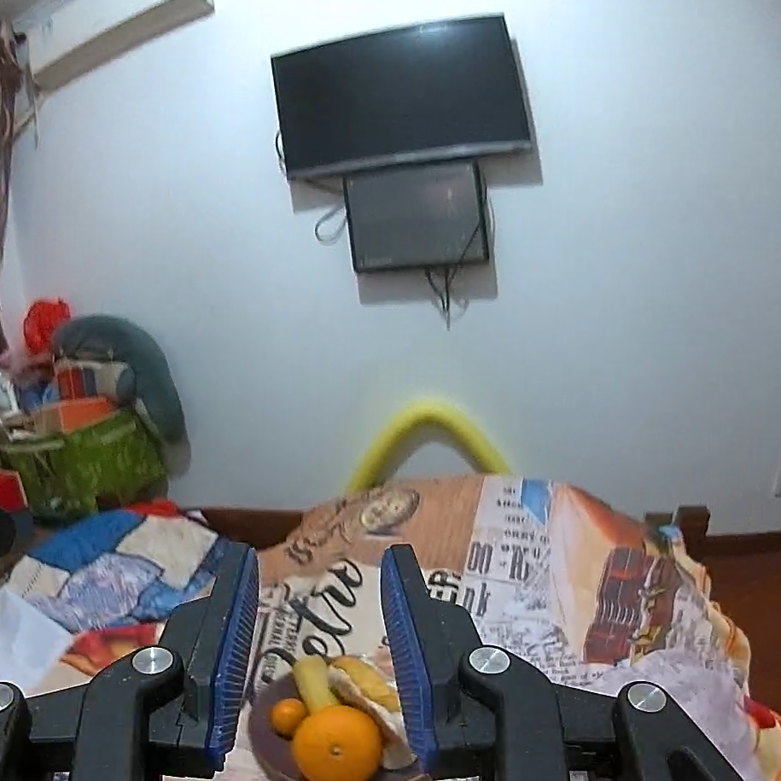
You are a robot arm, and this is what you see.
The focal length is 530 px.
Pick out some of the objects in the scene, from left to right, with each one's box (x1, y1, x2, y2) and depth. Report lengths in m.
1. blue patchwork quilt: [9, 510, 228, 633]; 1.050 m
2. orange fruit: [270, 698, 308, 738]; 0.412 m
3. black television: [271, 15, 533, 178]; 1.212 m
4. yellow banana: [293, 655, 340, 714]; 0.457 m
5. yellow foam tube: [346, 399, 510, 493]; 1.681 m

